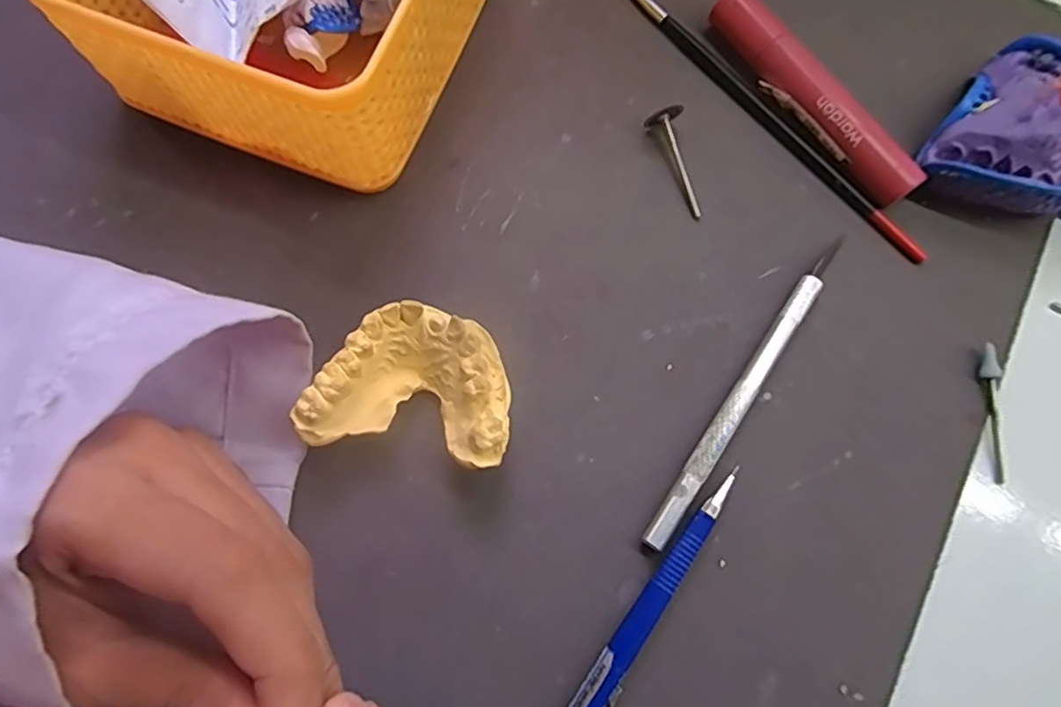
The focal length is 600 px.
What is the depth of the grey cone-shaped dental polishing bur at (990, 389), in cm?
21.4
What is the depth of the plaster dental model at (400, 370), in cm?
21.2
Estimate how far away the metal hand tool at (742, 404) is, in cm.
21.8
